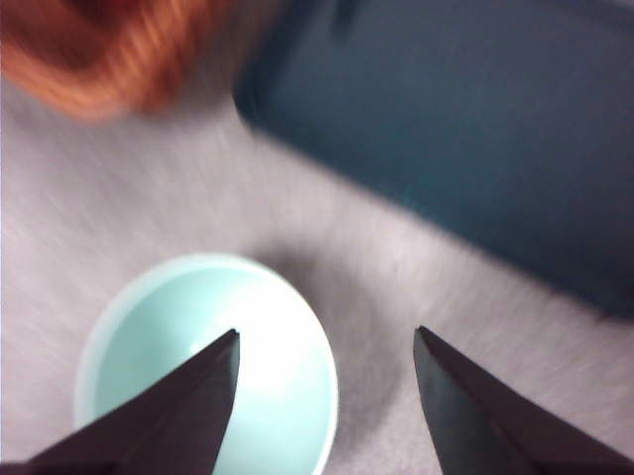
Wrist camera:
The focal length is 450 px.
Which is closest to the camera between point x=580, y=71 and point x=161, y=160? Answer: Point x=580, y=71
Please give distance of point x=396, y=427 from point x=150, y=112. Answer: About 10 in
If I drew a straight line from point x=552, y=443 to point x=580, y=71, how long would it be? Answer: About 9 in
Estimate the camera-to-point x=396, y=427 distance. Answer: About 9 in
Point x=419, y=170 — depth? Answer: About 10 in
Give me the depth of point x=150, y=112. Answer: About 12 in
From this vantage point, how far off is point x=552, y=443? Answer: About 3 in
